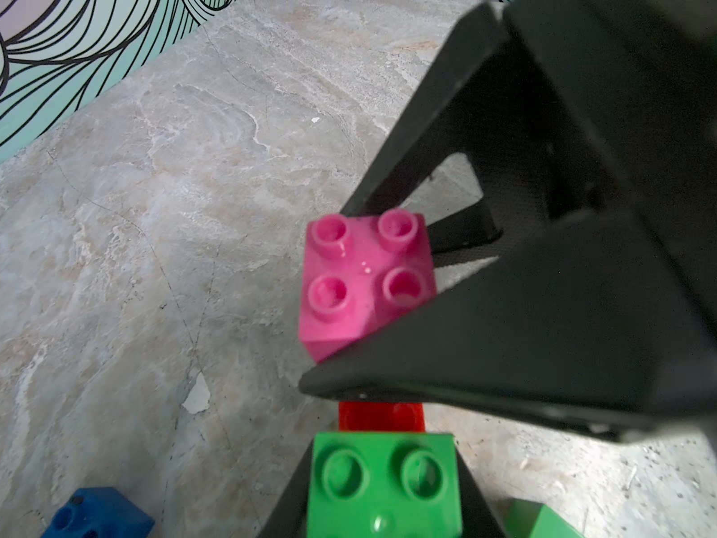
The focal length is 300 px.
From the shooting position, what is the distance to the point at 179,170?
0.281m

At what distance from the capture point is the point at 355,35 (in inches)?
15.14

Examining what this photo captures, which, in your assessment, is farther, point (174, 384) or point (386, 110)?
point (386, 110)

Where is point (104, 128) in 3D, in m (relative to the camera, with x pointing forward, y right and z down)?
(0.325, -0.255, -0.132)

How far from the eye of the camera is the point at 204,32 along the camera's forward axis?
0.421 meters

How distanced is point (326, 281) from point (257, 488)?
13.5cm

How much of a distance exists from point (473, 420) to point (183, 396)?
0.531 ft

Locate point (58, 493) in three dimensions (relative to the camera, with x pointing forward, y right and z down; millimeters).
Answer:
(160, -150, 106)

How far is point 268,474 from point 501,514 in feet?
0.370

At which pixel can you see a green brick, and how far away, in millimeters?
(382, 484), 61 millimeters

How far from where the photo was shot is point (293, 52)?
1.230 feet

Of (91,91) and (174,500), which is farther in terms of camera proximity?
(91,91)

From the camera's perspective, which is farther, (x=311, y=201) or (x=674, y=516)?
(x=311, y=201)

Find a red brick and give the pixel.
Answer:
[380,417]

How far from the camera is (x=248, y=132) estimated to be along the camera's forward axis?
0.299 metres

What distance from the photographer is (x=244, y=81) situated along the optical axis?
0.348 metres

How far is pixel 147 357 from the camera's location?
0.633ft

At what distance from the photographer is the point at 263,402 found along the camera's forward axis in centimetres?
17.0

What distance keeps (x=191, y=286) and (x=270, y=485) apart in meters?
0.131
